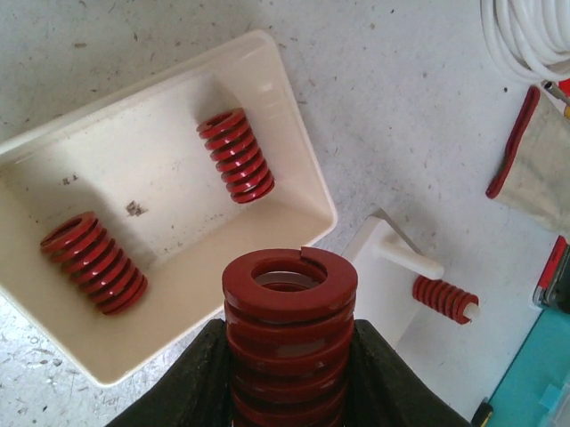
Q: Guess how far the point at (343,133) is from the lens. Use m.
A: Roughly 0.274 m.
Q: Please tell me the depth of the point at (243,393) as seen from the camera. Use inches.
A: 3.1 in, roughly.
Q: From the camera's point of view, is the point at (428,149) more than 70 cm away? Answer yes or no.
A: No.
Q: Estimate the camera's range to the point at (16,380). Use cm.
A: Maybe 20.2 cm.
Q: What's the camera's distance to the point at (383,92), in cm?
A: Maybe 28.3 cm.
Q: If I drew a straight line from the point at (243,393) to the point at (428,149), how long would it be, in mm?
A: My estimate is 303 mm.
